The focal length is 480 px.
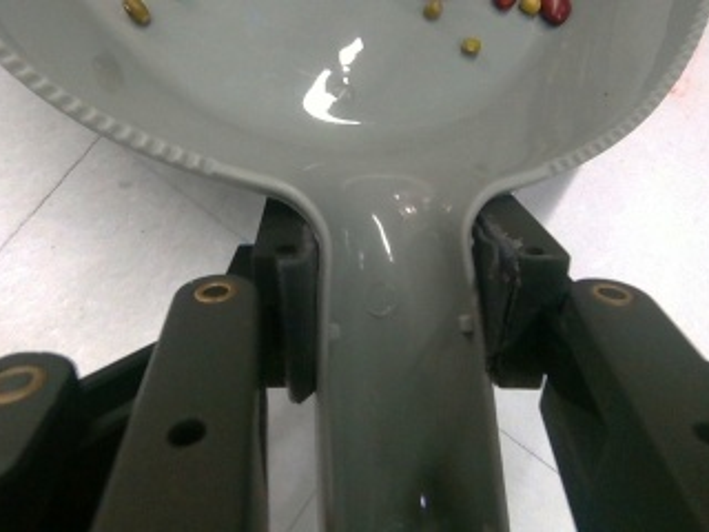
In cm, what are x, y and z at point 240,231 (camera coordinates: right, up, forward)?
(-2.8, 0.8, 11.7)

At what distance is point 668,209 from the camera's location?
0.143 m

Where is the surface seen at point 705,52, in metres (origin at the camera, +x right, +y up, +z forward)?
(0.110, 0.067, 0.149)

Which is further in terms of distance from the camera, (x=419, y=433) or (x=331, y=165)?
(x=331, y=165)

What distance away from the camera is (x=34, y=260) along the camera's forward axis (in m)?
0.108

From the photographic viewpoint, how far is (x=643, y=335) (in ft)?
0.220

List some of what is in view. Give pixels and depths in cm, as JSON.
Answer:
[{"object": "grey dustpan", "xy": [373, 109], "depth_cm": 11.5}]

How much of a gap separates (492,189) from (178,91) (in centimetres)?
7.0

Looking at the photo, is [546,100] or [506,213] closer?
[506,213]

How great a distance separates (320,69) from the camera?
0.370ft

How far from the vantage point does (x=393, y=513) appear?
0.079 metres

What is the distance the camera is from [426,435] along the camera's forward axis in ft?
0.268

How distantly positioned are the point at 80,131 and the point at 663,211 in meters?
0.160

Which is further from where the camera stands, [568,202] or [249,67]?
[568,202]

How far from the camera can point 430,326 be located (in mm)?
87

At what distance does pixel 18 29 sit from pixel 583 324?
10.7 centimetres

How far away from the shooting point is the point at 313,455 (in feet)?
0.387

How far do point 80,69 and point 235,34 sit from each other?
0.035 metres
